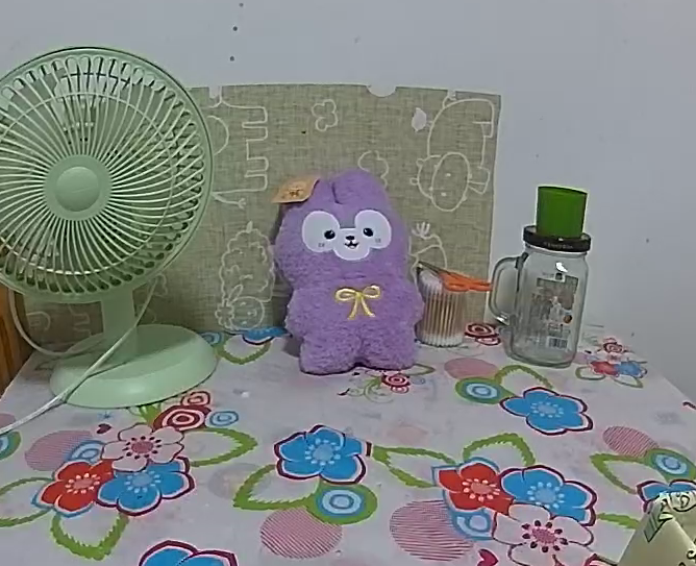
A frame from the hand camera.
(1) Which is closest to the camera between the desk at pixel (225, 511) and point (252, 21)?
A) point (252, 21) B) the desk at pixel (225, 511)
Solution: B
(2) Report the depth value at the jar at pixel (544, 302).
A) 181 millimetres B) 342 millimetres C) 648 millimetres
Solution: C
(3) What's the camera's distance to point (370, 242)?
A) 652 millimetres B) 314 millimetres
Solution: A
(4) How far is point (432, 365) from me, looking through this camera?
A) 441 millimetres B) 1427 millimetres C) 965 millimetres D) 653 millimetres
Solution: D
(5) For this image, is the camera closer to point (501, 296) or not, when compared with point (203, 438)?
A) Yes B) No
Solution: B
